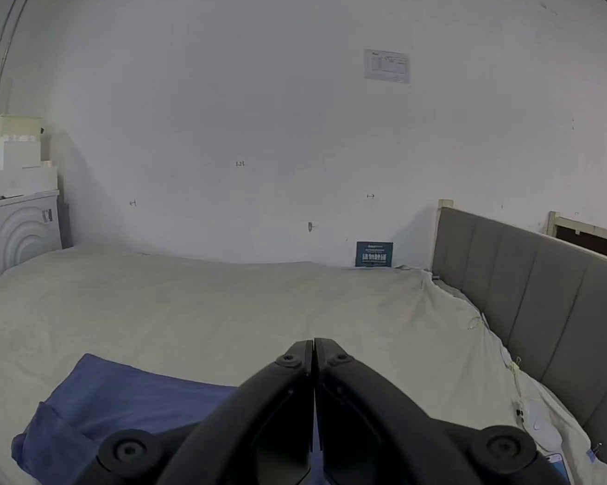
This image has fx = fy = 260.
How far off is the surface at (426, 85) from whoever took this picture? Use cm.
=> Roughly 101.9 centimeters from the viewpoint.
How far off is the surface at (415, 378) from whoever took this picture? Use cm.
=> Roughly 47.3 centimeters from the viewpoint.
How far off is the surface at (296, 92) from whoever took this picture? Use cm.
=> Roughly 107.6 centimeters from the viewpoint.
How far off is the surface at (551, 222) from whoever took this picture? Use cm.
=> Roughly 109.2 centimeters from the viewpoint.
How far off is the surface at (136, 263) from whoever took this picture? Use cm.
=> Roughly 107.8 centimeters from the viewpoint.
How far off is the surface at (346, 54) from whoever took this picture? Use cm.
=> Roughly 101.2 centimeters from the viewpoint.
